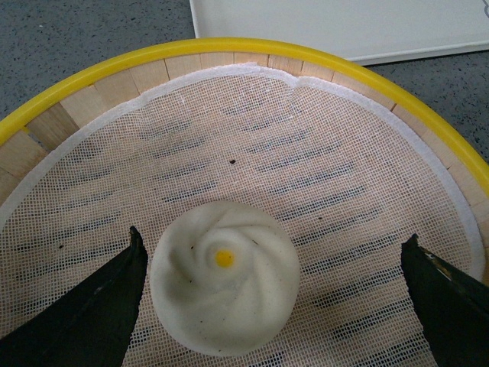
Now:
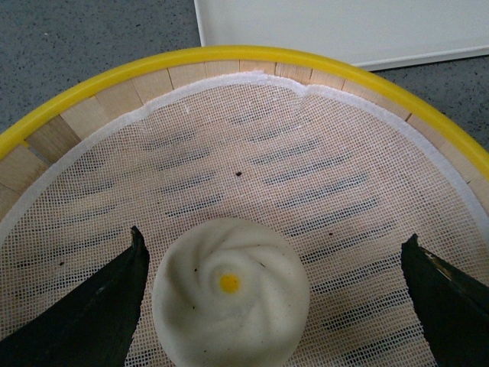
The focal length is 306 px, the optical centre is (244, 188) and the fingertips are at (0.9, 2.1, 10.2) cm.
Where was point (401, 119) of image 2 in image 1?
[387, 109]
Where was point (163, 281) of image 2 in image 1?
[161, 259]
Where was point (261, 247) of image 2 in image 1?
[254, 226]
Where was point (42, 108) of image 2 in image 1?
[41, 95]
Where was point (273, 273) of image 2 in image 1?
[265, 250]
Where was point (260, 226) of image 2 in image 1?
[254, 209]
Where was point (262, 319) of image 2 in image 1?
[255, 292]
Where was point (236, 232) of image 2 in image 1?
[230, 212]
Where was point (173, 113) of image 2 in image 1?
[169, 103]
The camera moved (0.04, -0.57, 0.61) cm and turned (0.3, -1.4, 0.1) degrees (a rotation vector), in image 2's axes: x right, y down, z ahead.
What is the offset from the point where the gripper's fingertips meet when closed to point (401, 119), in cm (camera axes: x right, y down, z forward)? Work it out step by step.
Match in image 1: (387, 109)
Lens distortion: small
Without the rotation = (387, 109) rotated by (-0.3, 1.4, -0.1) degrees = (396, 110)
Shift in y = 110 - 119 = -9 px, too small to triangulate
Depth ≈ 13.6 cm
Right of the camera = (x - centre x) · depth / focal length = (401 - 244) · 13.6 / 306 = 7.0 cm
Down from the camera = (y - centre y) · depth / focal length = (119 - 188) · 13.6 / 306 = -3.1 cm
Offset = (right, down, depth) - fingertips = (7.0, -3.1, 13.6) - (0.9, 2.1, 10.2) = (6.1, -5.2, 3.4) cm
Between the fingers? no
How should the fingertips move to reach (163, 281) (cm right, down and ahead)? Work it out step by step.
Match in image 1: (161, 259)
Lens distortion: small
Without the rotation = (161, 259) rotated by (-0.3, 1.4, -0.1) degrees = (169, 260)
Shift in y = 260 - 281 = -21 px
Pixels from centre = 260 - 188 = 72 px
Depth = (focal length · move down - pixels from centre · move ahead) / shift = (306 · (-0.57) - 72 · 0.61) / (-21) = (-174.42 - 43.92) / (-21) = -218.34 / (-21) = 10.4 cm
Right of the camera = (x - centre x) · depth / focal length = (163 - 244) · 10.4 / 306 = -2.8 cm
Down from the camera = (y - centre y) · depth / focal length = (281 - 188) · 10.4 / 306 = 3.2 cm
Offset = (right, down, depth) - fingertips = (-2.8, 3.2, 10.4) - (0.9, 2.1, 10.2) = (-3.7, 1.1, 0.2) cm
Between the fingers? maybe
